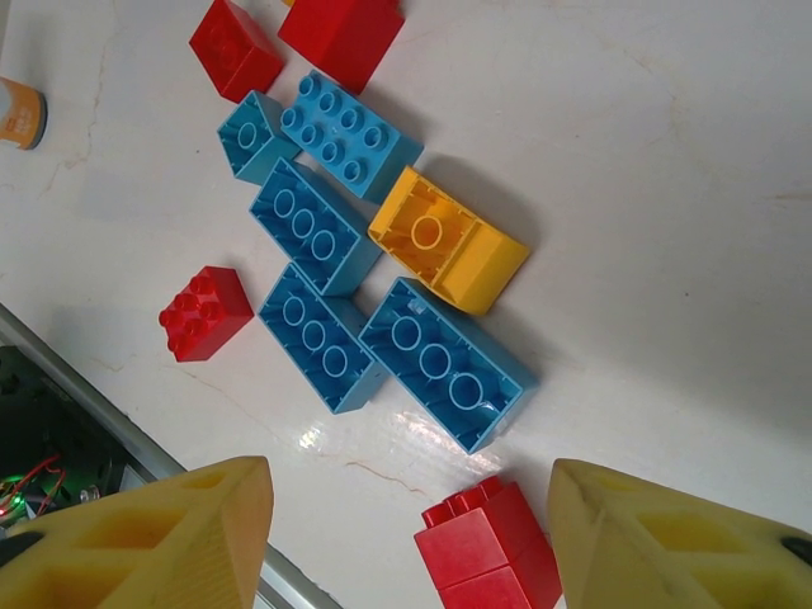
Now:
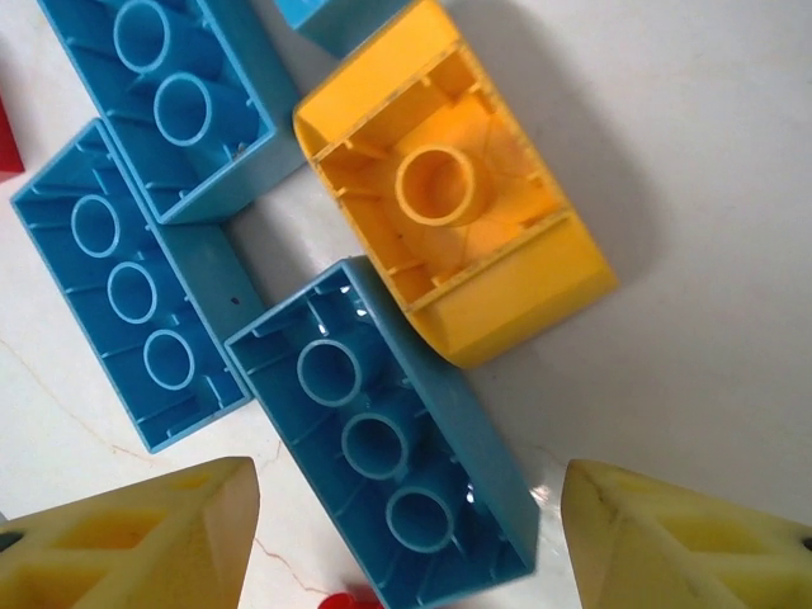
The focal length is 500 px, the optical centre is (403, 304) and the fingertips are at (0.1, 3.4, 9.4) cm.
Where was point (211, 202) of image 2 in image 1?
[341, 281]
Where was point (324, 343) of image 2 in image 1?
[401, 319]
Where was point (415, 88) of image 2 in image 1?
[409, 199]
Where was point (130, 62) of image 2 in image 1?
[299, 235]
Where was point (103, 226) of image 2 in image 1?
[297, 312]
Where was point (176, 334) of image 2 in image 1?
[337, 346]
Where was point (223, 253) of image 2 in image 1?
[352, 309]
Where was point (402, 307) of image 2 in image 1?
[427, 286]
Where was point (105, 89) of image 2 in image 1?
[292, 251]
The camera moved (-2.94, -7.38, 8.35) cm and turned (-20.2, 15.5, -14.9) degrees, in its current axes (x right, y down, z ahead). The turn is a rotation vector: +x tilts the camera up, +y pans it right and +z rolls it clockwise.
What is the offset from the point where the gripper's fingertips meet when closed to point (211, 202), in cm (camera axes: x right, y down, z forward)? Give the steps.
In image 1: (341, 281)
Lens distortion: small
Corrected for the turn = (341, 281) rotated by (20.2, -15.5, 14.9) degrees = (218, 47)
Shift in y = 47 - 202 = -155 px
Pixels from centre = 47 - 304 = -257 px
Depth = (focal length * move down - pixels from centre * move ahead) / shift = (500 * (-7.38) - (-257) * 8.35) / (-155) = (-3690 - (-2145.95)) / (-155) = -1544.05 / (-155) = 10.0 cm
Right of the camera = (x - centre x) * depth / focal length = (211 - 403) * 10.0 / 500 = -3.8 cm
Down from the camera = (y - centre y) * depth / focal length = (202 - 304) * 10.0 / 500 = -2.0 cm
Offset = (right, down, depth) - fingertips = (-3.8, -2.0, 10.0) - (0.1, 3.4, 9.4) = (-3.9, -5.4, 0.6) cm
If I closed now, would that point be between the fingertips? no
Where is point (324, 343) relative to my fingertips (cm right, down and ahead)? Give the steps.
In image 1: (401, 319)
Lens distortion: small
Corrected for the turn = (401, 319) rotated by (20.2, -15.5, 14.9) degrees = (279, 115)
Shift in y = 115 - 343 = -228 px
Pixels from centre = 115 - 304 = -189 px
Depth = (focal length * move down - pixels from centre * move ahead) / shift = (500 * (-7.38) - (-189) * 8.35) / (-228) = (-3690 - (-1578.15)) / (-228) = -2111.85 / (-228) = 9.3 cm
Right of the camera = (x - centre x) * depth / focal length = (324 - 403) * 9.3 / 500 = -1.5 cm
Down from the camera = (y - centre y) * depth / focal length = (343 - 304) * 9.3 / 500 = 0.7 cm
Offset = (right, down, depth) - fingertips = (-1.5, 0.7, 9.3) - (0.1, 3.4, 9.4) = (-1.6, -2.7, -0.1) cm
If I closed now, would that point be between the fingertips? no
